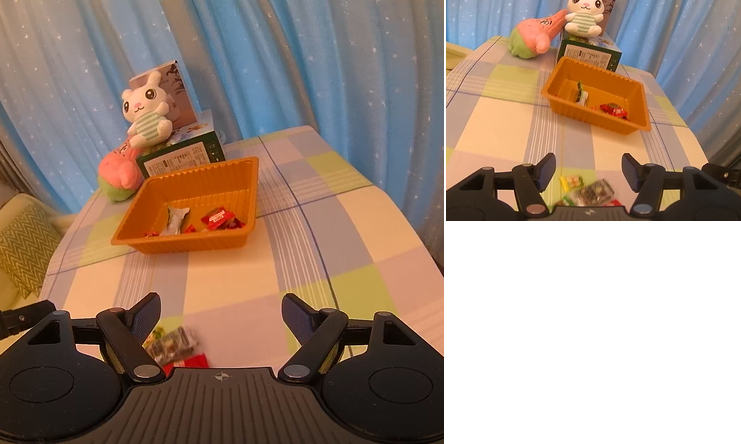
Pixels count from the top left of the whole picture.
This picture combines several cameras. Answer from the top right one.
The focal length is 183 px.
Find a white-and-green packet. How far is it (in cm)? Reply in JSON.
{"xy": [581, 96], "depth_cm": 49.1}
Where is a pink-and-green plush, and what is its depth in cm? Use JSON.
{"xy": [533, 35], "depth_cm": 56.3}
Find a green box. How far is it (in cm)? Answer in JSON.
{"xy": [591, 55], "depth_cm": 57.5}
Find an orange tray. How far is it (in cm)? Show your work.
Pixel: (567, 114)
Opposite edges: (547, 80), (648, 113)
Size in the image = sqrt((648 - 547)**2 + (113 - 80)**2) = 106 px
Real size ~ 27.5 cm
Distance from the camera = focal length * real size / size in the image = 183 * 27.5 / 106 = 47.5 cm
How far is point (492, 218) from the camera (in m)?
0.049
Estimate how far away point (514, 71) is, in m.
0.542
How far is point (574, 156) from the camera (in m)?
0.378
